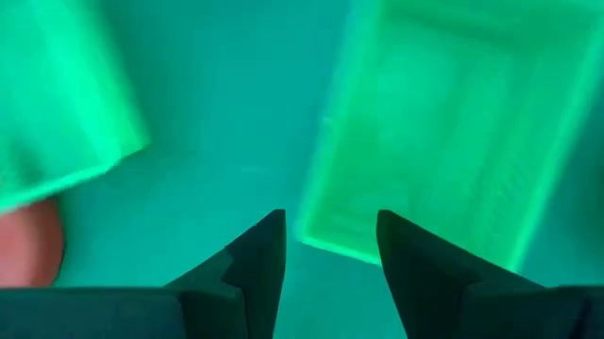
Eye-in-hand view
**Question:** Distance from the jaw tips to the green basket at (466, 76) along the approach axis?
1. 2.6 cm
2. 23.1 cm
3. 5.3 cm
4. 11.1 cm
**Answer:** 4

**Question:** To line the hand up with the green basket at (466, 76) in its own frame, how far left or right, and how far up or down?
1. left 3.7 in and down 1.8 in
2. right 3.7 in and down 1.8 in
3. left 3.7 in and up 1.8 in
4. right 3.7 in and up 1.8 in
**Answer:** 4

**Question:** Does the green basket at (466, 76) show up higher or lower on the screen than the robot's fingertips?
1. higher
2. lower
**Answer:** 1

